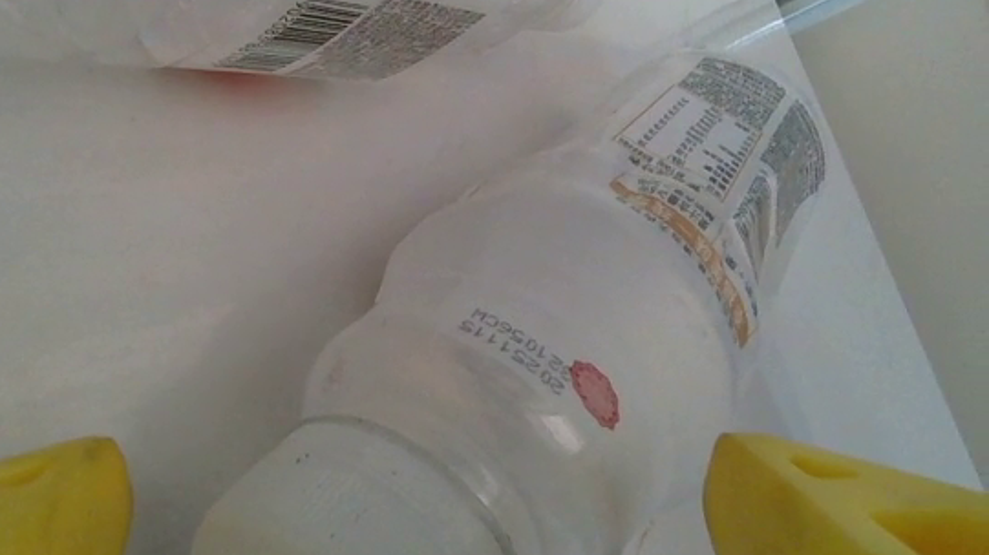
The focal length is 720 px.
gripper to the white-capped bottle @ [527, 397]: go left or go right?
Confirmed: right.
